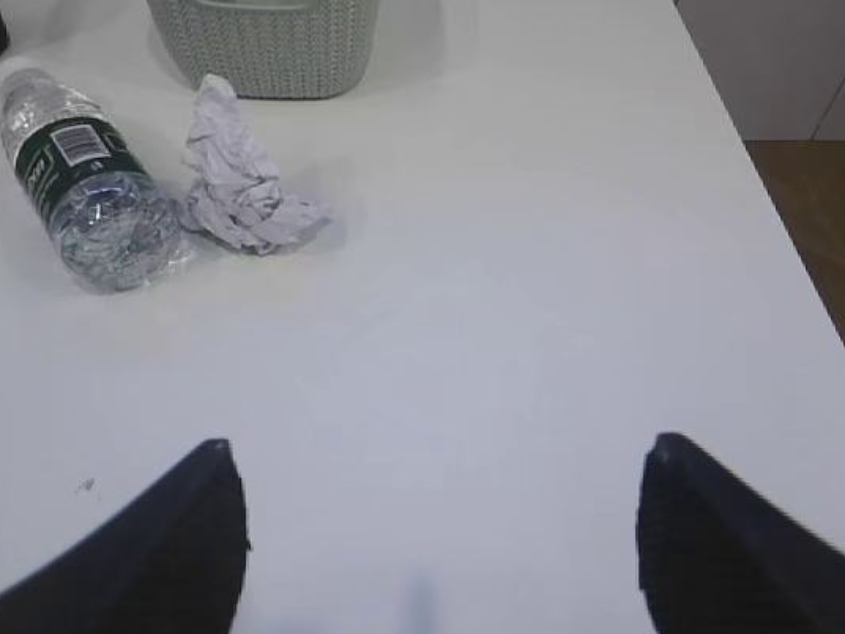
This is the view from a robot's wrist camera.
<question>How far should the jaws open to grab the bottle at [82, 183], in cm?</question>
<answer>Approximately 5.6 cm</answer>
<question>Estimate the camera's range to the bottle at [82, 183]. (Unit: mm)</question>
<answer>Approximately 387 mm</answer>
